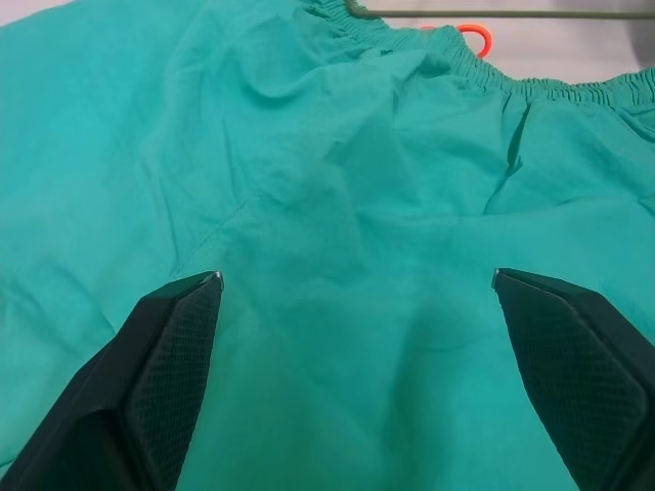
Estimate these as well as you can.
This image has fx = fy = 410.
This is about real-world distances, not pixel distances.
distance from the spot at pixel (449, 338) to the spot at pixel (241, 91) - 15.5 centimeters
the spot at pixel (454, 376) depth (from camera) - 13.5 centimeters
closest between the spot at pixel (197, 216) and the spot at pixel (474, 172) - the spot at pixel (197, 216)
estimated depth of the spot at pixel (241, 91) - 20.5 centimeters
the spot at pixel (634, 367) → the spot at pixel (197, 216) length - 14.7 centimeters
